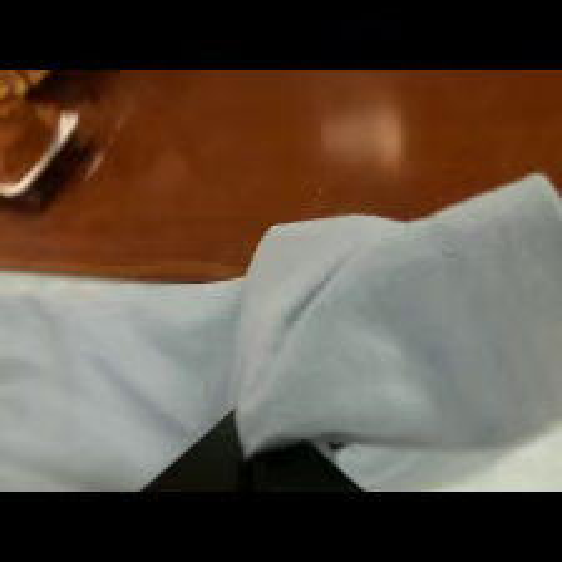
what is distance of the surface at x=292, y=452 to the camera around 152 millimetres
